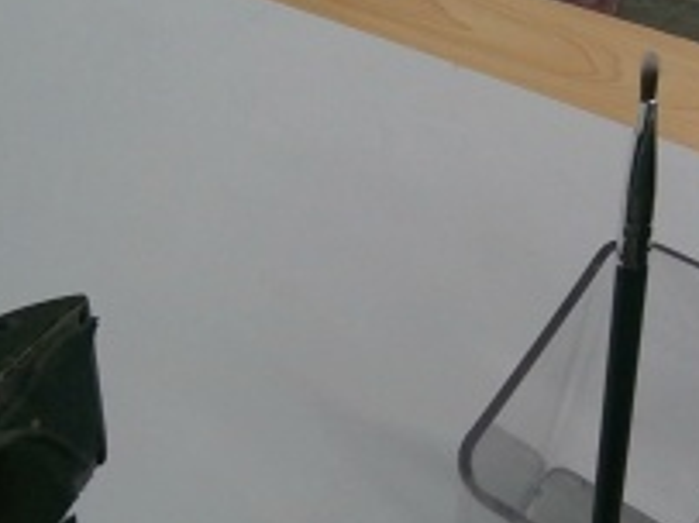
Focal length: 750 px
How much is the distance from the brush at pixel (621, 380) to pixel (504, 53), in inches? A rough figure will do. 11 inches
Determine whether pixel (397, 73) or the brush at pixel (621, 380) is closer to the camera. the brush at pixel (621, 380)
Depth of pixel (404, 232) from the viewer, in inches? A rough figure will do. 11 inches
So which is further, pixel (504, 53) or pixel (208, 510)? pixel (504, 53)
